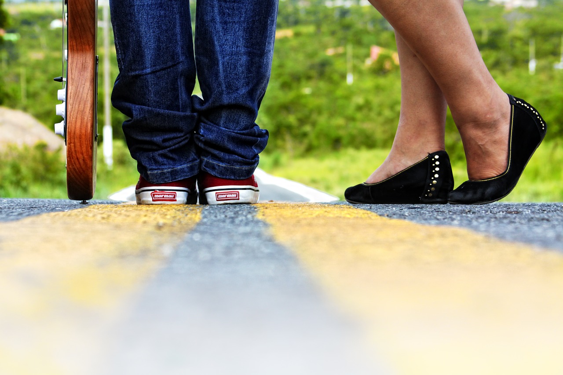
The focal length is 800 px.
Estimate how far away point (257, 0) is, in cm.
107.7
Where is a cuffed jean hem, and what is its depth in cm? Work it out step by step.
Location: (227, 170)
Edges: (200, 166), (253, 172)
Size in pixels = √((253 - 200)² + (172 - 166)²) = 53 px
Physical size ≈ 7.2 cm
Distance from the camera = focal length · physical size / size in pixels = 800 · 7.2 / 53 = 108.7 cm
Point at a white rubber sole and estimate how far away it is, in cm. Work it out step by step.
Location: (232, 194)
Edges: (200, 199), (259, 194)
Size in pixels = √((259 - 200)² + (199 - 194)²) = 59 px
Physical size ≈ 8.1 cm
Distance from the camera = focal length · physical size / size in pixels = 800 · 8.1 / 59 = 109.8 cm
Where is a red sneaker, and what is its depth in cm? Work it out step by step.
Location: (166, 192)
Edges: (135, 192), (196, 192)
Size in pixels = 196 - 135 = 61 px
Physical size ≈ 8.2 cm
Distance from the camera = focal length · physical size / size in pixels = 800 · 8.2 / 61 = 107.5 cm
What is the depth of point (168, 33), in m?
1.071
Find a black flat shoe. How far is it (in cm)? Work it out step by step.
Location: (517, 158)
Edges: (473, 204), (538, 112)
Size in pixels = √((538 - 473)² + (204 - 112)²) = 113 px
Physical size ≈ 15.7 cm
Distance from the camera = focal length · physical size / size in pixels = 800 · 15.7 / 113 = 111.2 cm
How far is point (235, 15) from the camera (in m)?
1.076
